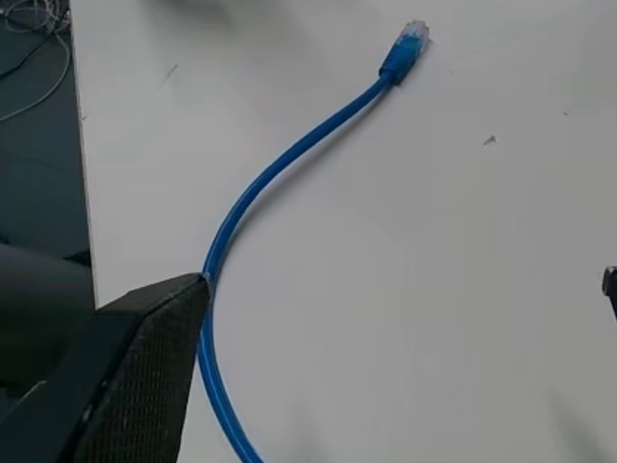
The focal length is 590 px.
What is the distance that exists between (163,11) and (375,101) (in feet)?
0.436

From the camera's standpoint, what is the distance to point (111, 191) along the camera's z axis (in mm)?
239

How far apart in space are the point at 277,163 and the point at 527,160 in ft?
0.320

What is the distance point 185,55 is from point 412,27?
109 millimetres

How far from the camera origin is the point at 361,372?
0.587ft

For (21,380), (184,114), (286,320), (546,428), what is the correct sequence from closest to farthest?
(546,428) < (286,320) < (184,114) < (21,380)

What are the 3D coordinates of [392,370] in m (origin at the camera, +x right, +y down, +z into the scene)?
(0.026, 0.043, 0.178)

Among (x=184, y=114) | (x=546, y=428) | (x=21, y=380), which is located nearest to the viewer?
(x=546, y=428)

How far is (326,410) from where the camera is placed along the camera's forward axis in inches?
6.80

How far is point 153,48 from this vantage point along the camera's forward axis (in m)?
0.292

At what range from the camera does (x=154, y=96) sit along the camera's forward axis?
0.270 metres

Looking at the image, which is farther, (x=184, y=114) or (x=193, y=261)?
(x=184, y=114)

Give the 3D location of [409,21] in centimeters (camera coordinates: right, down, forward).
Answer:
(4.9, -10.2, 28.1)

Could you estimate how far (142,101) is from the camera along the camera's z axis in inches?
10.62

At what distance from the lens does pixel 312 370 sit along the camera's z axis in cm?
18.2

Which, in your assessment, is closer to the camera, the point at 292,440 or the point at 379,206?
the point at 292,440

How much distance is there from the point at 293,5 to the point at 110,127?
112mm

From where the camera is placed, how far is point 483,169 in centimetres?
22.2

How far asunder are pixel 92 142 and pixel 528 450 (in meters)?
0.209

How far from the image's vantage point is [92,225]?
0.755 feet

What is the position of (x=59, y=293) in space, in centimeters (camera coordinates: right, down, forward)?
(-17.5, 4.4, 42.4)

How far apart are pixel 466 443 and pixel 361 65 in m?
0.172

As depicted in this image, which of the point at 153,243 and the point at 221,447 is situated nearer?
the point at 221,447
